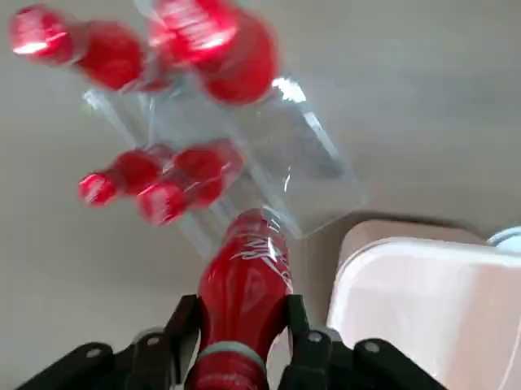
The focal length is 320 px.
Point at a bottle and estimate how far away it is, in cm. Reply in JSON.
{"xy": [103, 49], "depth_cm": 21.1}
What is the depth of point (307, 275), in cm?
49.4
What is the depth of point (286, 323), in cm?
14.1
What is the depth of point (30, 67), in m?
0.46
